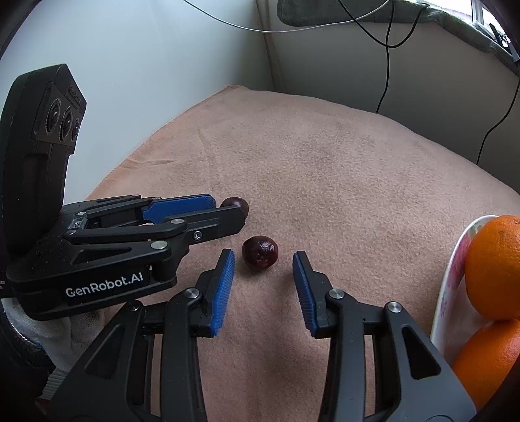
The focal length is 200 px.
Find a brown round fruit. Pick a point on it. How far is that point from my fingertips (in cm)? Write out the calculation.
Where the fingertips would meet: at (262, 260), depth ≈ 12.9 cm
Brown round fruit: at (259, 249), depth ≈ 12.1 cm
Ahead = object depth - fingertip depth = 12.1 - 12.9 = -0.8 cm
Right of the fingertips ≈ -0.2 cm
Down from the fingertips ≈ -0.9 cm
Total distance = √(ahead² + right² + down²) = √((-0.8)² + (-0.2)² + (-0.9)²) = 1.2 cm
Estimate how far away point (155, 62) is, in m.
0.206
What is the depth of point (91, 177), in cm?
20.5
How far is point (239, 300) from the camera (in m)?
0.119
